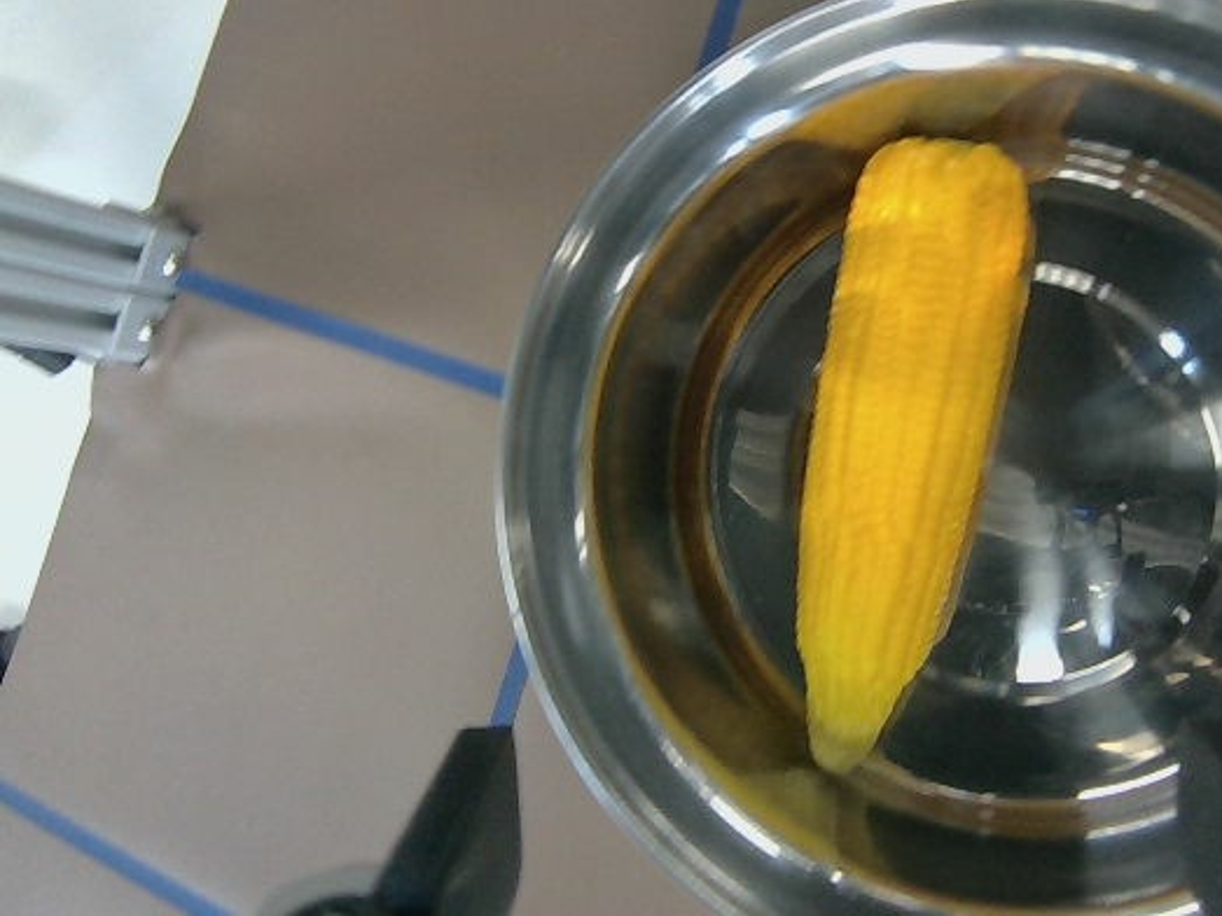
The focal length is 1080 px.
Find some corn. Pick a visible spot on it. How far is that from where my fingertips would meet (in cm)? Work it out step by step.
Where the fingertips would meet: pixel (837, 747), depth: about 16.0 cm
Corn: pixel (931, 283), depth: about 27.9 cm
Forward = object depth - fingertip depth = 27.9 - 16.0 = 11.9 cm
Right of the fingertips: about 3.3 cm
Down from the fingertips: about -7.6 cm
Straight-line distance = sqrt(forward^2 + right^2 + down^2) = sqrt(11.9^2 + 3.3^2 + (-7.6)^2) = 14.5 cm
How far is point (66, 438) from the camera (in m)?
0.47
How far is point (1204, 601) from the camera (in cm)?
31.8
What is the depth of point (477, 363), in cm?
42.0
